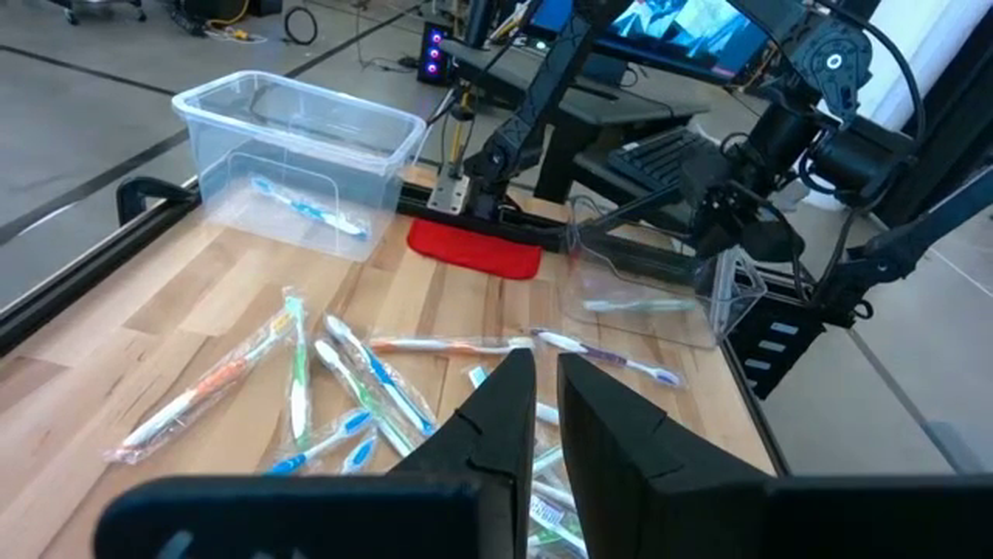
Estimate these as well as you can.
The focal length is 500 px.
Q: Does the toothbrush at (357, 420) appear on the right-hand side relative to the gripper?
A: no
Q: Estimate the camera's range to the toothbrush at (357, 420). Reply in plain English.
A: The camera is separated from the toothbrush at (357, 420) by 43.7 cm.
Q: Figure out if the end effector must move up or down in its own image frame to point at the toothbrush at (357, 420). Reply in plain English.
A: In image space, the end effector points at the toothbrush at (357, 420) after moving down.
